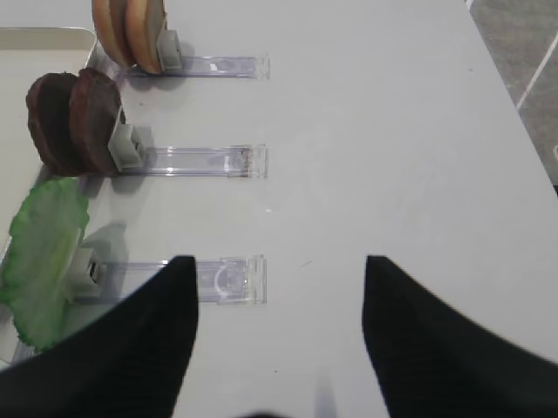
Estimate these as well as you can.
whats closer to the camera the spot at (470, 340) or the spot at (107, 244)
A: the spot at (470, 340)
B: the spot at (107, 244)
A
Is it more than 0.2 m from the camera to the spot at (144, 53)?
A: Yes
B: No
A
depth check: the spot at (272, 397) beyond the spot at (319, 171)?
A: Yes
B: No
B
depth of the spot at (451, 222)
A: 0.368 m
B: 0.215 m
A
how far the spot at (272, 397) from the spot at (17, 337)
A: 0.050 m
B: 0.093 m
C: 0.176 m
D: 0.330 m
C
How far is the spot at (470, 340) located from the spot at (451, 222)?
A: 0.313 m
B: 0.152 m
A
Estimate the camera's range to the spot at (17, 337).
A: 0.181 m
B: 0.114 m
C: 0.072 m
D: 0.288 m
D
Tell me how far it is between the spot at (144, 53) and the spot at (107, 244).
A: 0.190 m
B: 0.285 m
A
